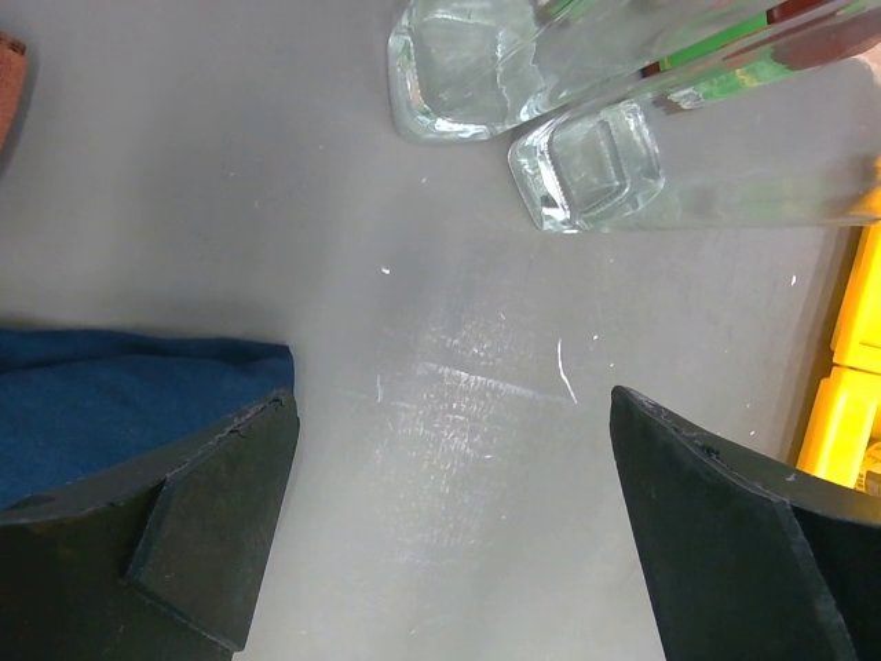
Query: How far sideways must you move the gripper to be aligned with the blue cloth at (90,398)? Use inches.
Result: left 5.7 in
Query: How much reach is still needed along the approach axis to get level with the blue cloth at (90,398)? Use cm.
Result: 3.3 cm
